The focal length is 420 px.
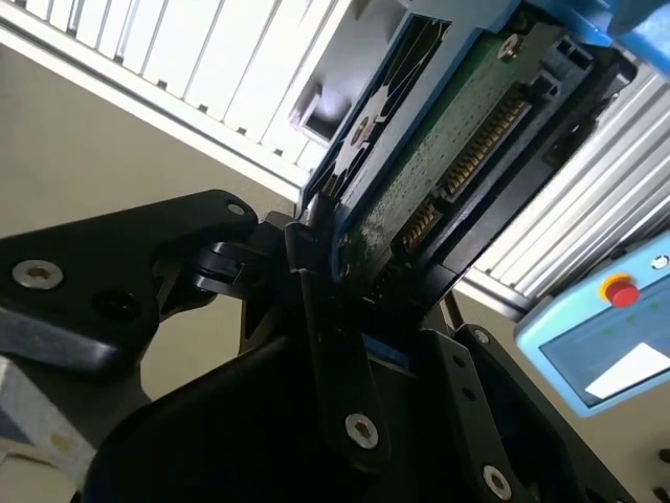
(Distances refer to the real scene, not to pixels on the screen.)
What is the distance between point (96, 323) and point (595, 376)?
1.991 ft

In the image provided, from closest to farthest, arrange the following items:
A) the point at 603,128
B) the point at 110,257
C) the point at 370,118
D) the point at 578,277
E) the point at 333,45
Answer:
the point at 110,257 → the point at 370,118 → the point at 333,45 → the point at 603,128 → the point at 578,277

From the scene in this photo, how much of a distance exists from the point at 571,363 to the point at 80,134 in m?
1.36

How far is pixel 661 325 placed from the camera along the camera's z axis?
0.48m

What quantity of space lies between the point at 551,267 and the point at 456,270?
17.25 inches

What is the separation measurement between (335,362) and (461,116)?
0.06m

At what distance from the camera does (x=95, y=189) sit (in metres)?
1.32

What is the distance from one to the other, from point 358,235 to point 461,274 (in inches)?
1.28

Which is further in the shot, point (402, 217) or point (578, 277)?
point (578, 277)

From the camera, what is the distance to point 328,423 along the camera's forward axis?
0.07 meters

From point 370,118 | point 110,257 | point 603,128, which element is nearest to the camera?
point 110,257

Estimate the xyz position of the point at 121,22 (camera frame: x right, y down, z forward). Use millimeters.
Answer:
(-182, -196, 354)

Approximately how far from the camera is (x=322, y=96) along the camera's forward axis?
0.37 meters

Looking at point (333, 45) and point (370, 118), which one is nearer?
point (370, 118)

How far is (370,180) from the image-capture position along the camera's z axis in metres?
0.12

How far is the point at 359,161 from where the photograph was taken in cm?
14.4

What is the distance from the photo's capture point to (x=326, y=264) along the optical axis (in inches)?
4.69

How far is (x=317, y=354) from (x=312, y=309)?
0.01 m

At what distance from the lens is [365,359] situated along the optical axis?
0.08 meters

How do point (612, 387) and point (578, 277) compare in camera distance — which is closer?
point (578, 277)

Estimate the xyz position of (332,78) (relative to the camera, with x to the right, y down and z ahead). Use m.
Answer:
(-0.001, -0.151, 0.366)

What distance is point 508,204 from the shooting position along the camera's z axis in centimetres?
9.4

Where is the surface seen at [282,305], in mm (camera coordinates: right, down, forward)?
(-12, 13, 99)
